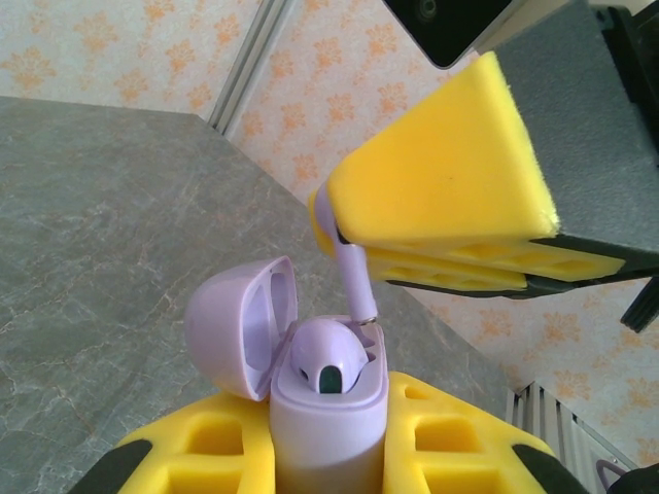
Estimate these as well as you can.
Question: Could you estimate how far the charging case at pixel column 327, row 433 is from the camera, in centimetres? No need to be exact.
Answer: 6 cm.

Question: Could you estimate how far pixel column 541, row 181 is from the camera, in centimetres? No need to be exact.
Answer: 7 cm.

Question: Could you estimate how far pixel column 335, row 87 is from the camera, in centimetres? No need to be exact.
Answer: 70 cm.

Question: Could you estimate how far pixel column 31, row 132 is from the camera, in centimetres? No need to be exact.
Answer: 45 cm.

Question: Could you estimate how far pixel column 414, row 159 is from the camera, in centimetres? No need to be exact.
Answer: 8 cm.

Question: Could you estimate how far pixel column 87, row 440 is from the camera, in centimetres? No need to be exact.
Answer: 25 cm.

